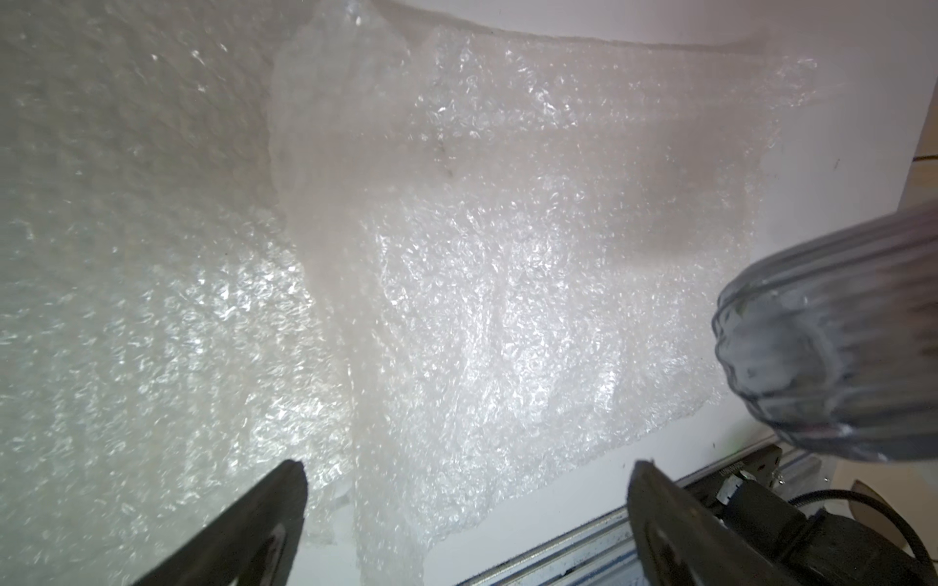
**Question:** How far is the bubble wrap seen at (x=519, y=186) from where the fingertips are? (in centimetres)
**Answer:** 16.6

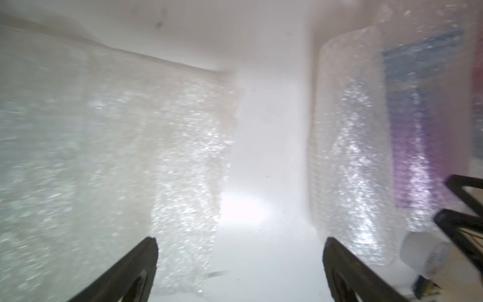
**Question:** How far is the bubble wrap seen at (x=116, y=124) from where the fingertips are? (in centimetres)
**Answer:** 18.5

